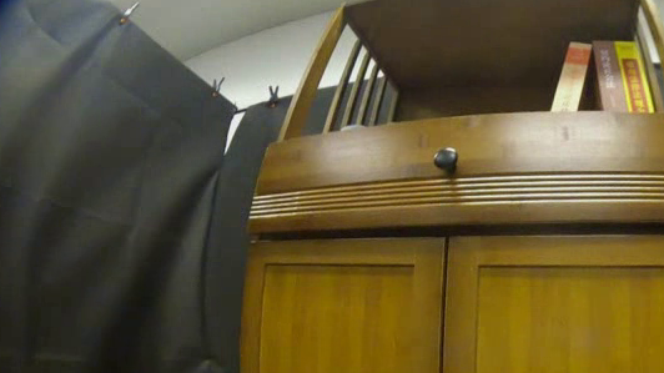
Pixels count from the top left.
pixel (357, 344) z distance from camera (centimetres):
42
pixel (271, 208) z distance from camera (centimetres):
55
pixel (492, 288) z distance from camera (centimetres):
36
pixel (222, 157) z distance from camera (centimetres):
151
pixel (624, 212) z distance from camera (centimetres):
31
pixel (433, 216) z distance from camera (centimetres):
42
